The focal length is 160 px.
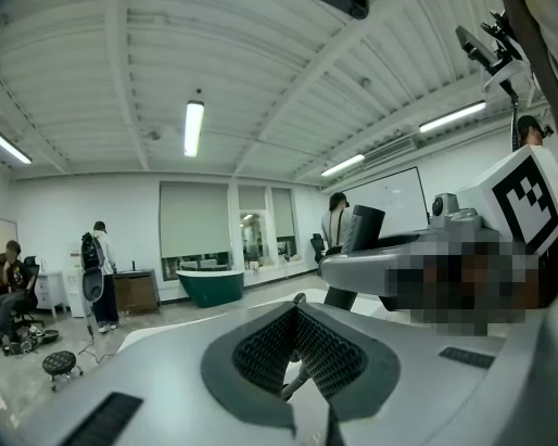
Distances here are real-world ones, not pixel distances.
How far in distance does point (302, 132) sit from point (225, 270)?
3342mm

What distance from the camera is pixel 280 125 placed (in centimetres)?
246.1

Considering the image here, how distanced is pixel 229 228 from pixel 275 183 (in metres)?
1.800

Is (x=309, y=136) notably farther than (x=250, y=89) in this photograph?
Yes

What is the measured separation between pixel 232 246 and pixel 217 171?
5.735 feet

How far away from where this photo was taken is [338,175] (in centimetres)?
466.4

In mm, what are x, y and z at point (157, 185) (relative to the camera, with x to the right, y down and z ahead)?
(-2562, -794, 3042)

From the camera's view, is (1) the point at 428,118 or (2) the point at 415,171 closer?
(2) the point at 415,171

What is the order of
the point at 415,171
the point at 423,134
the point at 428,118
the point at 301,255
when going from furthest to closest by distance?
the point at 301,255, the point at 423,134, the point at 428,118, the point at 415,171

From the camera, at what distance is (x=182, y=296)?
117.23 inches

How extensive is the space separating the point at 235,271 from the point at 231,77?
10.339ft

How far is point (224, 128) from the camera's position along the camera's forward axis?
2.377 metres

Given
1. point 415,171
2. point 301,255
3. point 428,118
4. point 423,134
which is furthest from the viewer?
point 301,255

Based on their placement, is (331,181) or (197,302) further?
(331,181)

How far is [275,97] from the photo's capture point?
6.078ft

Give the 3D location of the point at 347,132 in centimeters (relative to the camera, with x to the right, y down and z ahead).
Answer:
(128.4, -172.7, 272.0)

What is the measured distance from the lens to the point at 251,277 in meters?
3.794

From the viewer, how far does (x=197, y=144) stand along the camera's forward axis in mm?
2135

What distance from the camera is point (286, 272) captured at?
4.304m

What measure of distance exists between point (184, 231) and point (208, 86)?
2.772 m

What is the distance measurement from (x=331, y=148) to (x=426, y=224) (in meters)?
2.520

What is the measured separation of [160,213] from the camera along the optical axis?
3.050 m

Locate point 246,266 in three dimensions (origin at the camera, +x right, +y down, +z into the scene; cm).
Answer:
(-78.3, 105.1, 389.2)
